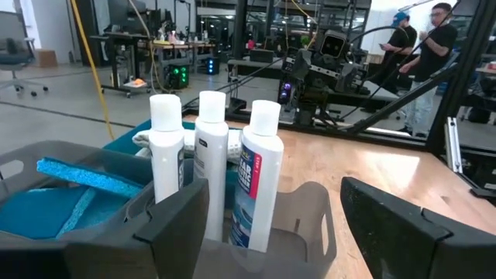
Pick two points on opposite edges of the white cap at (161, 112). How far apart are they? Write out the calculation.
Actual size ~ 2.6 cm
Edge pixels: (150, 113), (181, 111)
Size in the image = sqrt((181 - 150)**2 + (113 - 111)**2) = 31 px
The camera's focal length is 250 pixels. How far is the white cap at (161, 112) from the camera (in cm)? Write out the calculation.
Distance from the camera = focal length * actual size / size in the image = 250 * 2.6 / 31 = 21.0 cm
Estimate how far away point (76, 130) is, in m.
2.613
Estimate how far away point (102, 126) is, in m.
2.797
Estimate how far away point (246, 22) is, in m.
1.162
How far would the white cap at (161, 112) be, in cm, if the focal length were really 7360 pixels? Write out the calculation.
Distance from the camera = focal length * actual size / size in the image = 7360 * 2.6 / 31 = 617.3 cm
